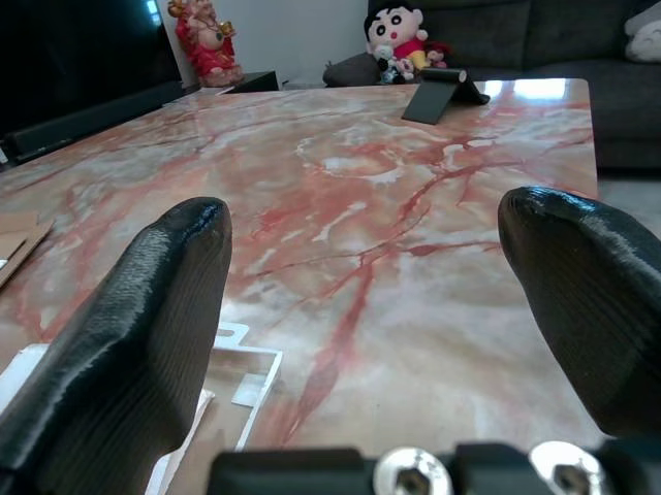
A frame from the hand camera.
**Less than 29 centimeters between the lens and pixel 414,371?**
yes

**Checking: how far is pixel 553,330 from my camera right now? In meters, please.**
0.083 meters

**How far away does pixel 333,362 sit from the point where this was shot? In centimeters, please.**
24.1 centimeters

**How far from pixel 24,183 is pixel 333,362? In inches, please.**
24.5 inches

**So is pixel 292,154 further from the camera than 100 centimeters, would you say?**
no

